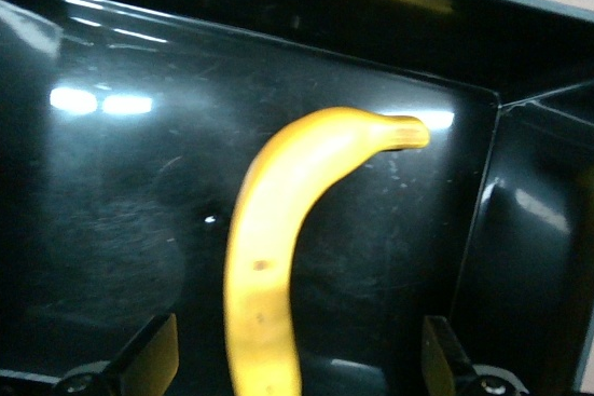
What's the distance from the claw tips to the banana at pixel [274, 232]? Answer: 2.1 in from the fingertips.
